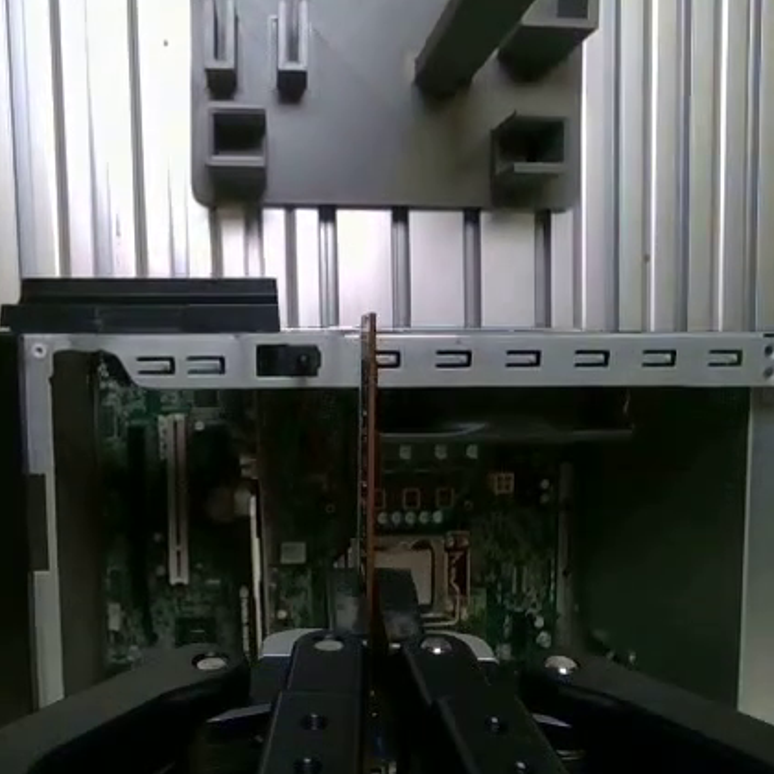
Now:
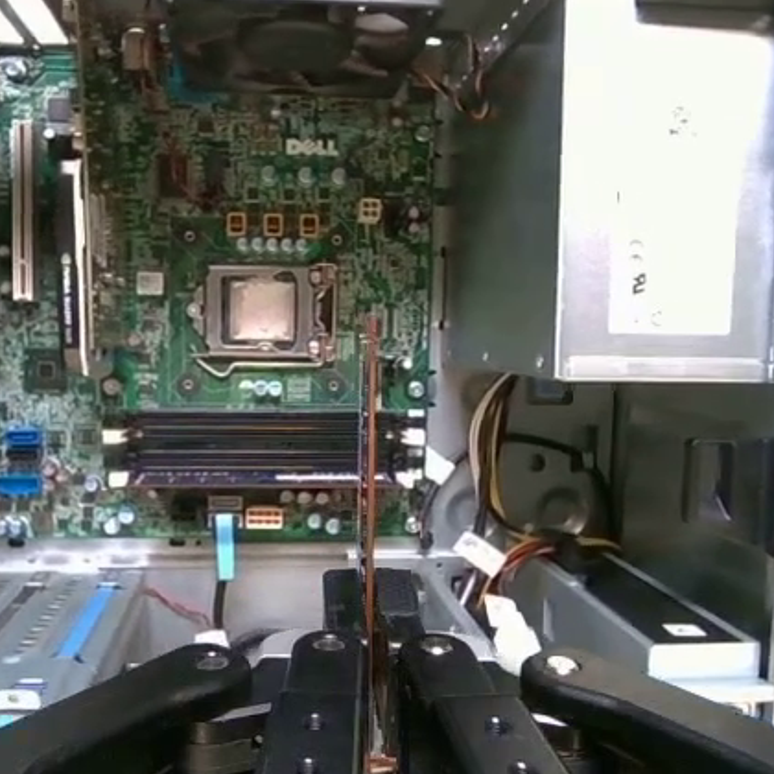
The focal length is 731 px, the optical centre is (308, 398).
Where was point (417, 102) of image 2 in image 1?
hidden
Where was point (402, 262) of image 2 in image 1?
[530, 523]
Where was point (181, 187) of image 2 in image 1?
[321, 462]
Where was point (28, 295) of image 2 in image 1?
[184, 580]
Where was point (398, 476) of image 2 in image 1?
hidden
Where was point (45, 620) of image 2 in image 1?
out of view
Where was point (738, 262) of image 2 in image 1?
out of view
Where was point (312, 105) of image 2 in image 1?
hidden
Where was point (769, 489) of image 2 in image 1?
out of view
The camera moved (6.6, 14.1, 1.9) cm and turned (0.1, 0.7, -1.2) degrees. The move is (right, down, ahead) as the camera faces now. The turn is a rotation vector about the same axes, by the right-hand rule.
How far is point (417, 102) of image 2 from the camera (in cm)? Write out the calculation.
In image 1: hidden, so can't triangulate
Depth by eye ≈ 37.2 cm
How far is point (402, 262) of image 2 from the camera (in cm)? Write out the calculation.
In image 1: (530, 523)
Lens distortion: small
Without the rotation = (530, 523) rotated by (-0.1, -0.7, 1.2) degrees = (518, 528)
Disparity in y = 528 - 262 = 266 px
Pixels from centre = 528 - 398 = 130 px
Depth = (focal length × move down - pixels from centre × move ahead) / disparity = (731 × 14.1 - 130 × 1.9) / 266 = (10307.1 - 247) / 266 = 10060.1 / 266 = 37.8 cm
